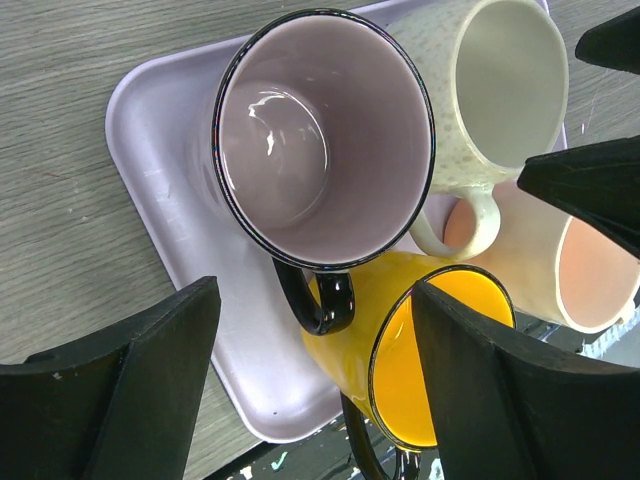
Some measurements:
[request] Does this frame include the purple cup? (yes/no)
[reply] Yes
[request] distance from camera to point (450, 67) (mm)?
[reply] 152
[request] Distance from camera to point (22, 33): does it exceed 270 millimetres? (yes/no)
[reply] No
